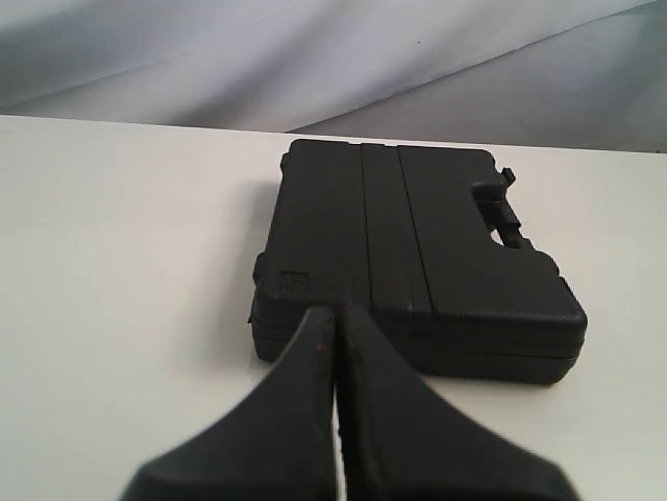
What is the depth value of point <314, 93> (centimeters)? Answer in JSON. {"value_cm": 95.2}
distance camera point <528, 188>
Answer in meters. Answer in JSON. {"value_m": 0.590}
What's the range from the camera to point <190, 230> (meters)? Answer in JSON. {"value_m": 0.484}
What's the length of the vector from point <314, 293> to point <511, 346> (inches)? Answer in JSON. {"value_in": 5.1}
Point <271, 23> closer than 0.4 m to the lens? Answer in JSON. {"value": false}
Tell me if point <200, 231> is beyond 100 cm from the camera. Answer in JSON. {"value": false}
